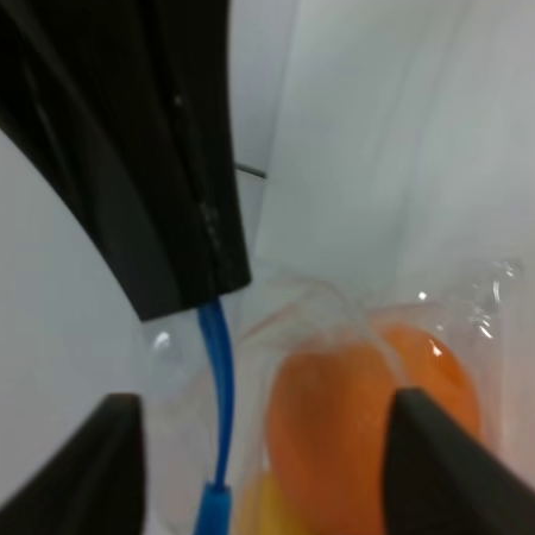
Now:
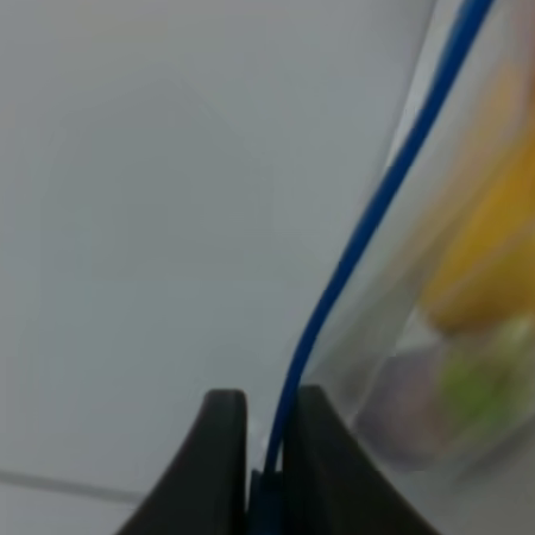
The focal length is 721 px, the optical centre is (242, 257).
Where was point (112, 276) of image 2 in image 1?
out of view
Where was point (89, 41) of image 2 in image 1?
out of view
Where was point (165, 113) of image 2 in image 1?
[19, 464]
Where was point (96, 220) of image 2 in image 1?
out of view
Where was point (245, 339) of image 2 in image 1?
out of view
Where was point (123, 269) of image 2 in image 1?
out of view
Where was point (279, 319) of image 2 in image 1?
out of view
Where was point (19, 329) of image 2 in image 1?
out of view
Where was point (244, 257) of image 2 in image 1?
out of view
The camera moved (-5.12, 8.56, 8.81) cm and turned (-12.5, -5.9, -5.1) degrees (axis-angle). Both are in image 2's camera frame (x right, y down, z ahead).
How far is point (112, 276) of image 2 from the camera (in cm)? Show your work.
In image 1: out of view, so can't triangulate
Estimated depth ≈ 36.0 cm
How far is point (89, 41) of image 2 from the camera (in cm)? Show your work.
In image 1: out of view, so can't triangulate
Estimated depth ≈ 34.7 cm
